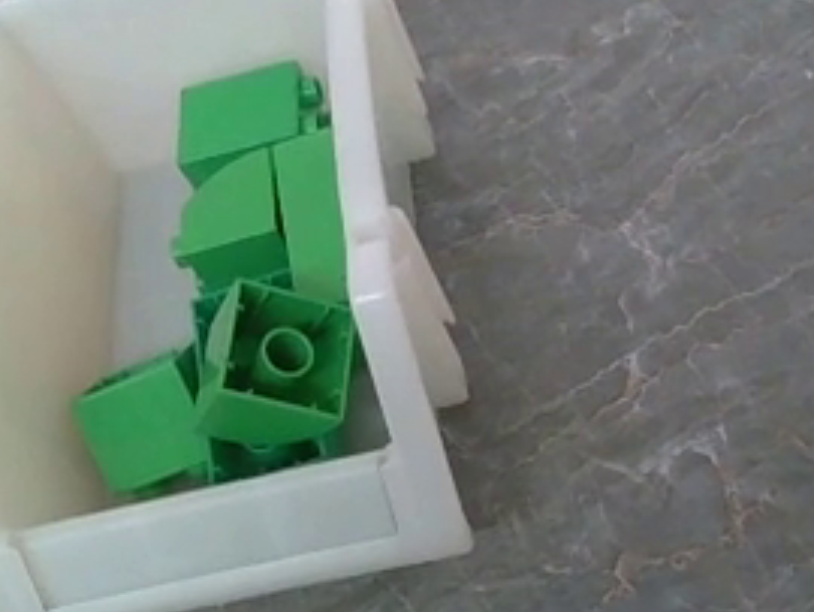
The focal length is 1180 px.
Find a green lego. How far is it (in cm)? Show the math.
Position in the image: (275, 363)
Opposite edges: (263, 445), (289, 294)
Size in pixels = sqrt((289 - 263)^2 + (445 - 294)^2) = 153 px
Real size: about 3.9 cm
Distance = focal length * real size / size in pixels = 1180 * 3.9 / 153 = 30.1 cm
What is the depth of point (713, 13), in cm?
37.6
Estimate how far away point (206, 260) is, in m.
0.332
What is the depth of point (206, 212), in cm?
33.6
